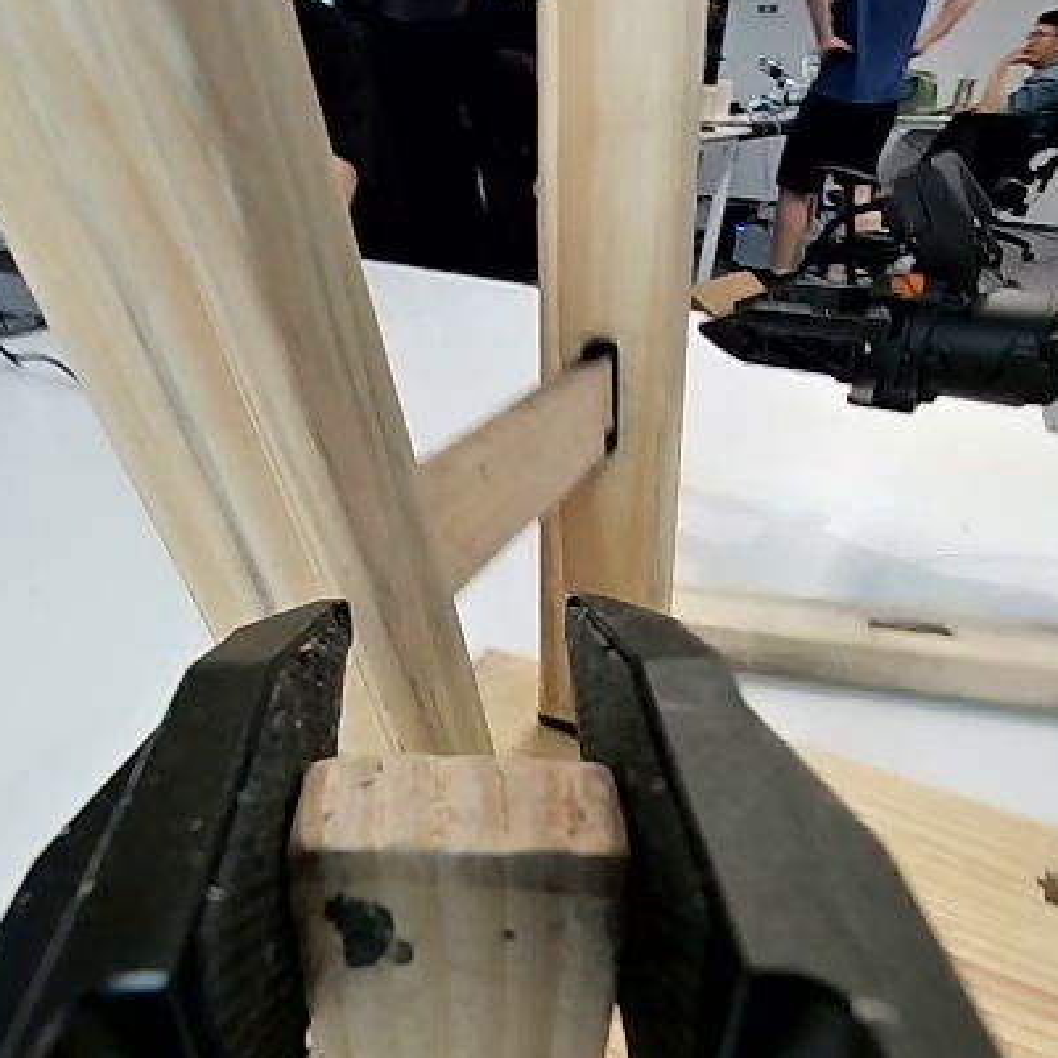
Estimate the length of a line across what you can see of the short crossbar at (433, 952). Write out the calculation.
Real size ~ 2.9 cm
Edges: (304, 952), (616, 952)
Size in pixels = 616 - 304 = 312 px
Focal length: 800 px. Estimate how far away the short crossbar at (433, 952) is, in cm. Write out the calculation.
Depth = focal length * real size / size in pixels = 800 * 2.9 / 312 = 7.4 cm
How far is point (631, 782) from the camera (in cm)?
7.3
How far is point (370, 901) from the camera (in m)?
0.07
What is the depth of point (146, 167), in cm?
7.7
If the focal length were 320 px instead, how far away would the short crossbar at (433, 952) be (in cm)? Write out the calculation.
Depth = focal length * real size / size in pixels = 320 * 2.9 / 312 = 3.0 cm
